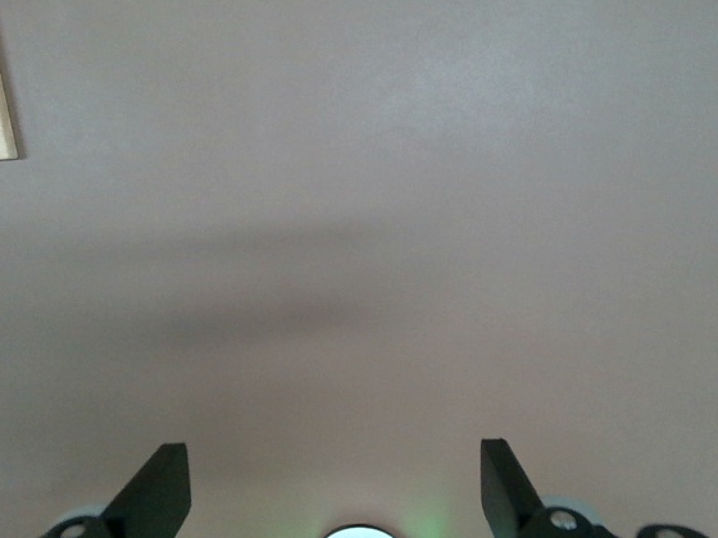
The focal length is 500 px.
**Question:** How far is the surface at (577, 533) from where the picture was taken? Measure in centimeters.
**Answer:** roughly 9.8 centimeters

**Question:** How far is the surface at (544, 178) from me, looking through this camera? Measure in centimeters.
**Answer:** roughly 59.7 centimeters

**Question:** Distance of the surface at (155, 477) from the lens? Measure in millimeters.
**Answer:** roughly 129 millimeters

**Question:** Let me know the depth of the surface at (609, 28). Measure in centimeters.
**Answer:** roughly 55.3 centimeters

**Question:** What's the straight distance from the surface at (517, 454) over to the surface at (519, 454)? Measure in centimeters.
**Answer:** roughly 0.4 centimeters

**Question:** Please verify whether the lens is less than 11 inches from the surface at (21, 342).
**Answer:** no

